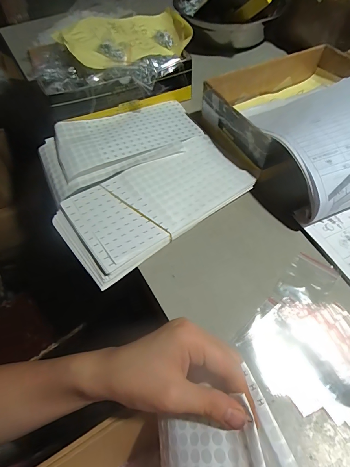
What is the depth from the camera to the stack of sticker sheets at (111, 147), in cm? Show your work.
Opposite edges: (44, 173), (185, 110)
True span across the view ≈ 24.7 cm
Apparent span = √((185 − 44)² + (173 − 110)²) = 154 px
Focal length ≈ 300 px
Depth = focal length × true span ÷ apparent span = 300 × 24.7 ÷ 154 = 48.1 cm
